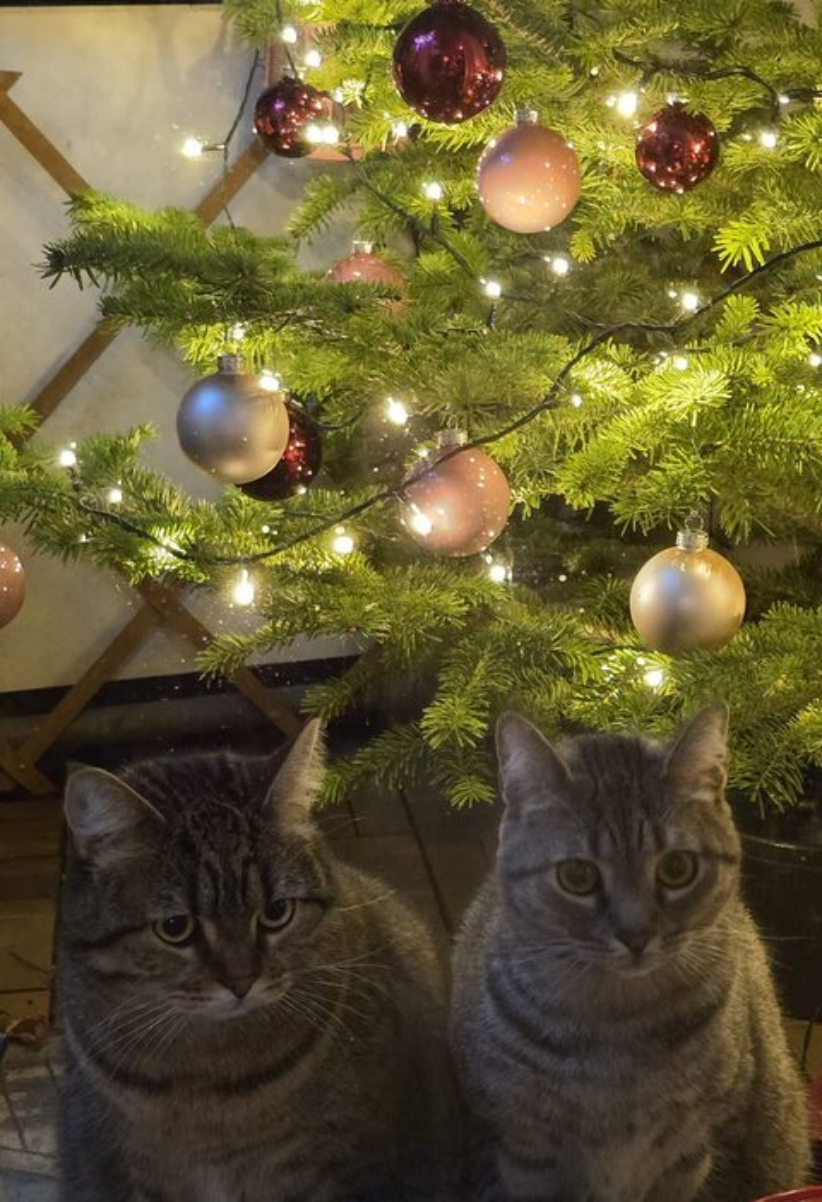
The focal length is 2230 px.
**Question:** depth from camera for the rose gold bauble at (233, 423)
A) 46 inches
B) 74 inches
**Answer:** A) 46 inches

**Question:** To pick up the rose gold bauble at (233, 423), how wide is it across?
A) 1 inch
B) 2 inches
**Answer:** B) 2 inches

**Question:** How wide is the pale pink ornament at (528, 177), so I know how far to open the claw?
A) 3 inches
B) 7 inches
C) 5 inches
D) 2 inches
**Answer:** D) 2 inches

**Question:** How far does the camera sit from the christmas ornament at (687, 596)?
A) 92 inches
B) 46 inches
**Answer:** B) 46 inches

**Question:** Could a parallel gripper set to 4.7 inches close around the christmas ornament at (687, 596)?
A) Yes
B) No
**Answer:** A) Yes

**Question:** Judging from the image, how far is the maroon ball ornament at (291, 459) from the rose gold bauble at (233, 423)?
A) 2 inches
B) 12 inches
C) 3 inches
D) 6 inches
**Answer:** C) 3 inches

